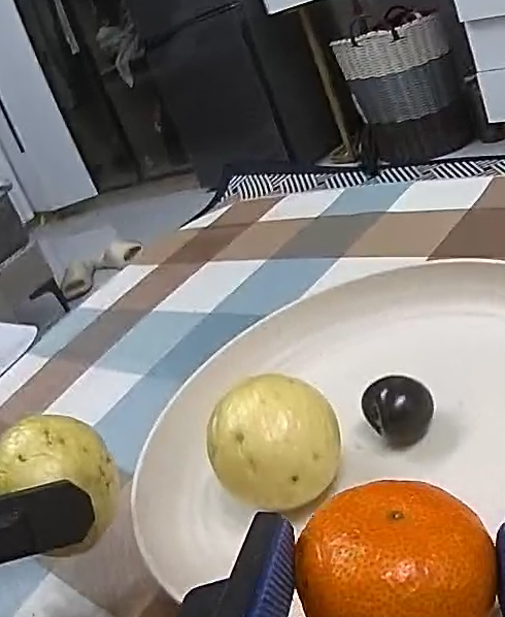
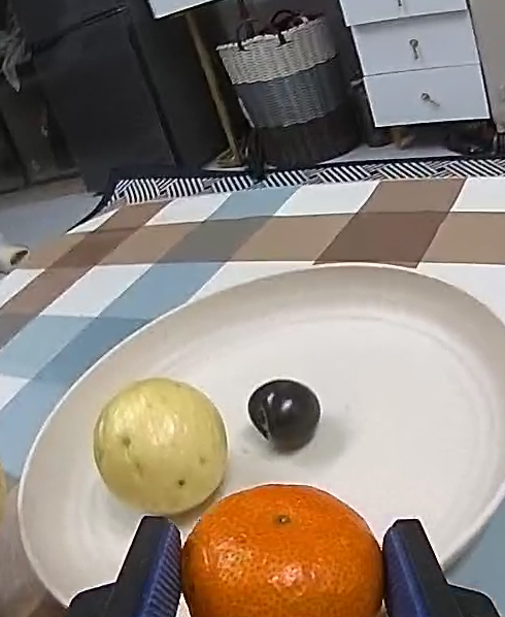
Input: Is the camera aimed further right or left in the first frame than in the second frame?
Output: left
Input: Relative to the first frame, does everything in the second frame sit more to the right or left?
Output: left
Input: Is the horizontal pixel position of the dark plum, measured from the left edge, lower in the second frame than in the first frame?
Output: yes
